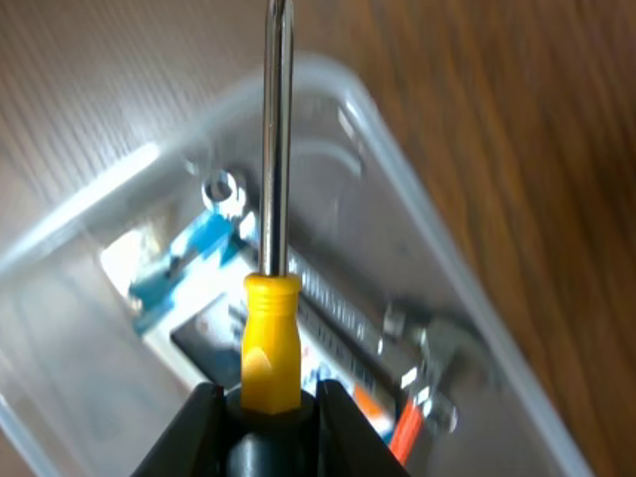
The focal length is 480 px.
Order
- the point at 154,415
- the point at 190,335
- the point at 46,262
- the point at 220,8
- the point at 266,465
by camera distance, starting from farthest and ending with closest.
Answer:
the point at 154,415 > the point at 46,262 > the point at 190,335 > the point at 220,8 > the point at 266,465

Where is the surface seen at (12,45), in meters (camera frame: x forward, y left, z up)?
(0.234, 0.160, 0.102)

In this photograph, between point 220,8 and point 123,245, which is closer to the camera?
point 220,8

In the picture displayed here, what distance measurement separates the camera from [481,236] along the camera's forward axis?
0.240 meters

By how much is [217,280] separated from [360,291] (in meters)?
0.074

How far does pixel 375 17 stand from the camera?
8.53 inches

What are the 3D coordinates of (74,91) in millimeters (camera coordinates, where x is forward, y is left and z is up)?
(238, 127, 77)

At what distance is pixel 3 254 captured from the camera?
0.886ft

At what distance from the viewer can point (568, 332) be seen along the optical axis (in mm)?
249

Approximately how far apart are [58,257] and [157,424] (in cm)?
12.1

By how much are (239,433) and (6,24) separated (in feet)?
0.843

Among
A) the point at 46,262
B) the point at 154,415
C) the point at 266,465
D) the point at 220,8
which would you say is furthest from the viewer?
the point at 154,415

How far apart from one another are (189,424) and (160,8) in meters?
0.214

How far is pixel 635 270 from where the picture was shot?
0.781ft

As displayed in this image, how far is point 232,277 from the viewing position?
0.232 metres

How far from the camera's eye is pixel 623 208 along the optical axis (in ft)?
0.758

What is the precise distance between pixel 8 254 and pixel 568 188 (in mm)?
303

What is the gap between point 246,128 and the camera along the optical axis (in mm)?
235

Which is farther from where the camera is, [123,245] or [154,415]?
[154,415]

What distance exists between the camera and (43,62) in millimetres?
236

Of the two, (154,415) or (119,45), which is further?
(154,415)

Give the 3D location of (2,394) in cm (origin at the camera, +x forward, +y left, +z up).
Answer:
(29.9, 21.3, -10.6)

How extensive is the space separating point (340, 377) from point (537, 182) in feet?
0.422
